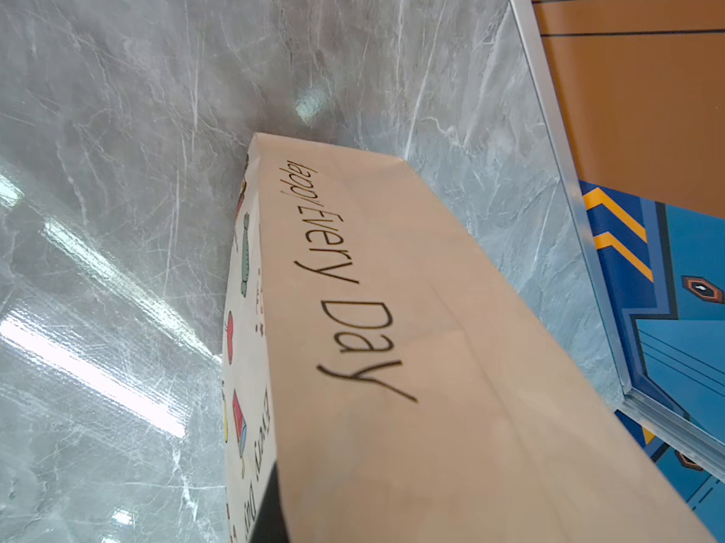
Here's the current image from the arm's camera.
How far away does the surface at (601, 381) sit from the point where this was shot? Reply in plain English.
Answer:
The camera sees the surface at (601, 381) at a depth of 81.9cm.
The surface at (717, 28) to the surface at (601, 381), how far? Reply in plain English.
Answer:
The distance separating the surface at (717, 28) and the surface at (601, 381) is roughly 60.5cm.
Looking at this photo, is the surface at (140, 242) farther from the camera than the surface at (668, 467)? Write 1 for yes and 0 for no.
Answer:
0
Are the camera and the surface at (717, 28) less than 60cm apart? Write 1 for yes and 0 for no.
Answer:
1
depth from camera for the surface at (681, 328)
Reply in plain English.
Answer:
From the look of it, the surface at (681, 328) is 68.1cm from the camera.
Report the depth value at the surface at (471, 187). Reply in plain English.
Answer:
Looking through the camera, the surface at (471, 187) is about 46.1cm away.
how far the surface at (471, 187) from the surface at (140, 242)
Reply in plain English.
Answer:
Straight-line distance, the surface at (471, 187) to the surface at (140, 242): 33.5cm.
